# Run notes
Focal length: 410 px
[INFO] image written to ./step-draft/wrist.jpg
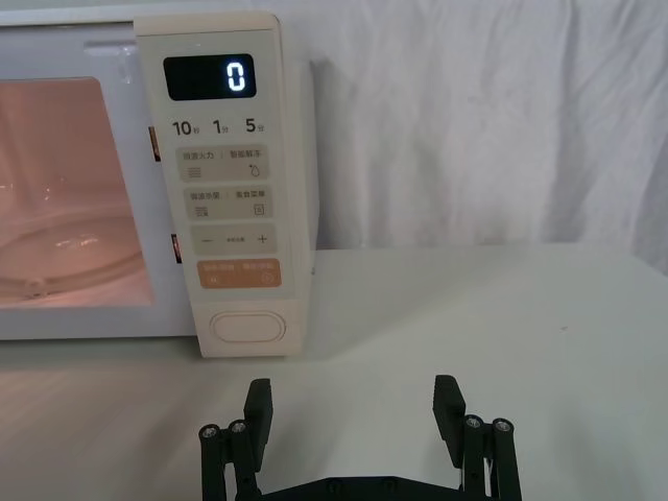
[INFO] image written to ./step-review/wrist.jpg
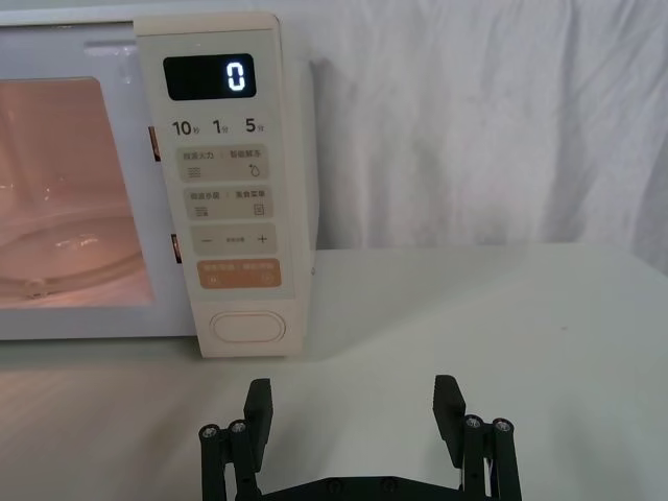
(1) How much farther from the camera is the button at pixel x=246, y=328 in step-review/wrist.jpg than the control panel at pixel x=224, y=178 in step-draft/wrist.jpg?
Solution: 0.048 m
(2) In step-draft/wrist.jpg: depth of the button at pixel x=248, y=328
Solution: 0.310 m
